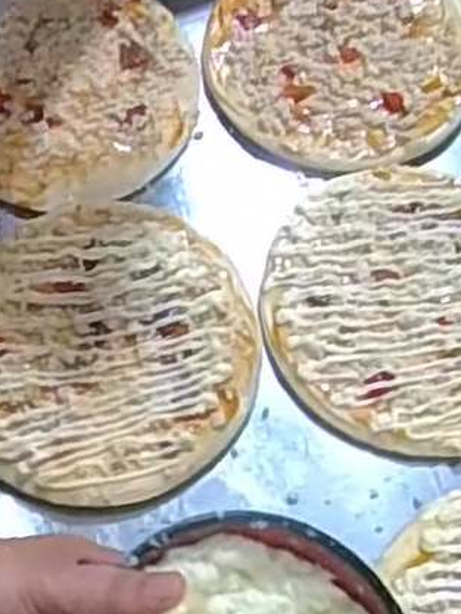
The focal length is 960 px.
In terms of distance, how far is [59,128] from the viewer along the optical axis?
0.685 meters

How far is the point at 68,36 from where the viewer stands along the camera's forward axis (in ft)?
2.347

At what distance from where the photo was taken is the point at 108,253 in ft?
2.130

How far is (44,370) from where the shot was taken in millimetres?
605

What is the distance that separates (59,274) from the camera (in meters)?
0.641

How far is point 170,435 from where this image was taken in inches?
23.55

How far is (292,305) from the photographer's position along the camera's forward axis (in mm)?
642

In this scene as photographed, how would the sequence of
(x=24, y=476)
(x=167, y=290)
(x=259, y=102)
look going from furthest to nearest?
(x=259, y=102), (x=167, y=290), (x=24, y=476)

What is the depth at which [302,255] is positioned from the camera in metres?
0.657

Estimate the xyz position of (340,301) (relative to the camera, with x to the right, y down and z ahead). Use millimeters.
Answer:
(73, -4, 642)

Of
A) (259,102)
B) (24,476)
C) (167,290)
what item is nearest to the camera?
(24,476)

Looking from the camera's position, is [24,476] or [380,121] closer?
[24,476]

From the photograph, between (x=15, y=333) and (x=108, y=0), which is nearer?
(x=15, y=333)

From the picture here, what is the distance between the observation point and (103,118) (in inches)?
27.20

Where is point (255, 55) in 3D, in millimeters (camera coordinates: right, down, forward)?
(20, -193, 724)

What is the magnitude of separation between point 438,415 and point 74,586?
0.295m

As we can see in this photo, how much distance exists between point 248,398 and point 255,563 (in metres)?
0.184

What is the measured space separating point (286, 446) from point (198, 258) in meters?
0.138

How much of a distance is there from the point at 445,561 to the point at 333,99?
0.333 metres

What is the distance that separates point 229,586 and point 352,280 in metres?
0.267

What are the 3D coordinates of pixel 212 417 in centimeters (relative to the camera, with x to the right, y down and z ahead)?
(-1.1, 6.8, 60.4)

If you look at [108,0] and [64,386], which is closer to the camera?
[64,386]

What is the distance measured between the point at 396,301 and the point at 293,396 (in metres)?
0.094
